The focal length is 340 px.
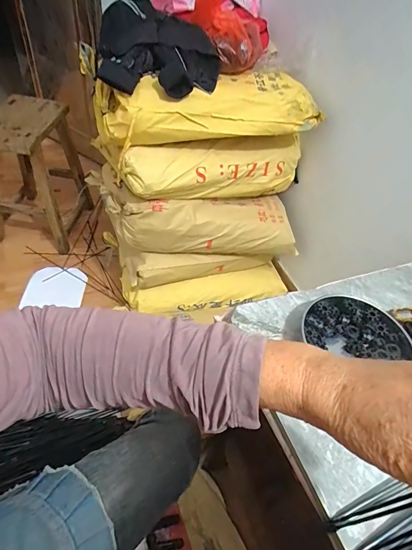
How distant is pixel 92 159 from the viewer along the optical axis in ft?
8.120

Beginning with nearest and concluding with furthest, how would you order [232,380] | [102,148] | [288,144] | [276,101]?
1. [232,380]
2. [276,101]
3. [288,144]
4. [102,148]

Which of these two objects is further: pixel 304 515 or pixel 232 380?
pixel 304 515

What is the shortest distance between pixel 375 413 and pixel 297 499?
0.912 m

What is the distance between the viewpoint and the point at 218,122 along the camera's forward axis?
3.148 feet

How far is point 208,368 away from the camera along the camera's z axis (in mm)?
223

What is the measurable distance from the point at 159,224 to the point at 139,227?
0.064 metres

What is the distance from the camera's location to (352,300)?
464 millimetres

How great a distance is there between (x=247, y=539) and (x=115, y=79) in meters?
1.247

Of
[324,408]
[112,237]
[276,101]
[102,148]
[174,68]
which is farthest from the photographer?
[112,237]

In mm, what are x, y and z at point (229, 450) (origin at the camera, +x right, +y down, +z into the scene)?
(68, 513, 1001)

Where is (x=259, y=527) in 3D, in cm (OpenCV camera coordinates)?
(14.1, 67.2, 91.2)

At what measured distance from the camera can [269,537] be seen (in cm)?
89.1

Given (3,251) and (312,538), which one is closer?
(312,538)

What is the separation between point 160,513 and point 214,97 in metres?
0.939

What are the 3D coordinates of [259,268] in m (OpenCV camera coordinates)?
(0.231, -0.028, 1.490)

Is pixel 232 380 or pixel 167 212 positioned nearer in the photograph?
pixel 232 380

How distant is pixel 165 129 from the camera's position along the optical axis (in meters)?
0.930

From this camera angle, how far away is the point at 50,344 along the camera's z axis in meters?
0.245

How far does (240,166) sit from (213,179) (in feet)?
0.334

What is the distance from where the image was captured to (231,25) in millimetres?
1024

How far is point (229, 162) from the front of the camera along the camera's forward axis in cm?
107.7

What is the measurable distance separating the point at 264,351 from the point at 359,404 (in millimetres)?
63
